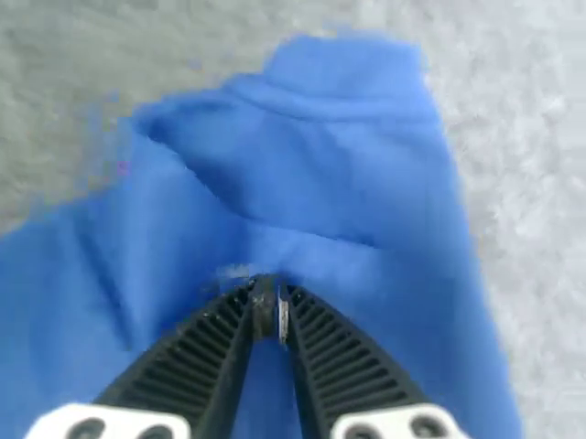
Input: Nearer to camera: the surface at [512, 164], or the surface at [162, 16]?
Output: The surface at [162, 16]
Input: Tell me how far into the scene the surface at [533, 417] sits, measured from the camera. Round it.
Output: Approx. 17 cm
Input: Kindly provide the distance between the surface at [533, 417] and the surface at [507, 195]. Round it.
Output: Approx. 9 cm
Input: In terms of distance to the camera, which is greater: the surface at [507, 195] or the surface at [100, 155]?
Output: The surface at [507, 195]
